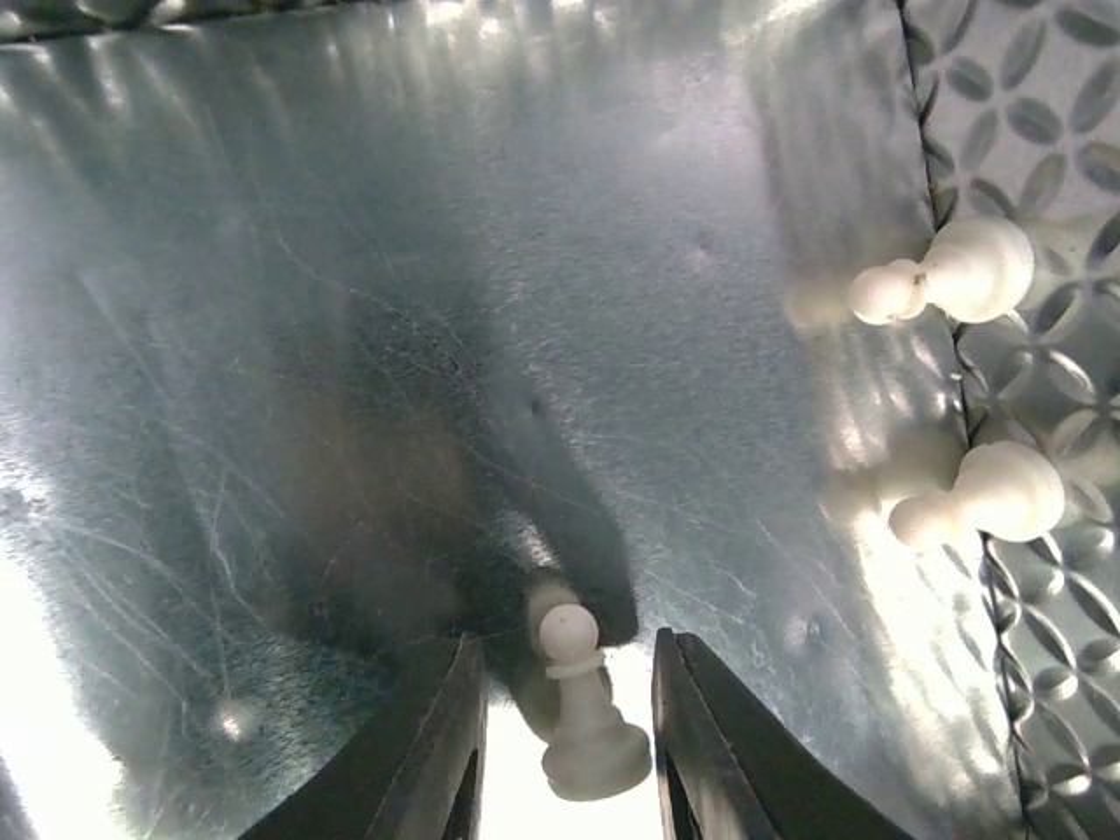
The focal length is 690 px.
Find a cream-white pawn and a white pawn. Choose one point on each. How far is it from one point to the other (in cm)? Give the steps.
Cream-white pawn: pixel (973, 272), depth ≈ 9.7 cm
White pawn: pixel (597, 756), depth ≈ 9.2 cm
Difference in the image plane ≈ 8.6 cm
Depth difference = 9.7 − 9.2 = 0.5 cm
Distance = √(difference in the image plane² + depth difference²) = √(8.6² + 0.5²) = 8.6 cm
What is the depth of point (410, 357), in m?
0.09
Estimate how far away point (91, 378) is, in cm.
8.4
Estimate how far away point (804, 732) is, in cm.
11.5
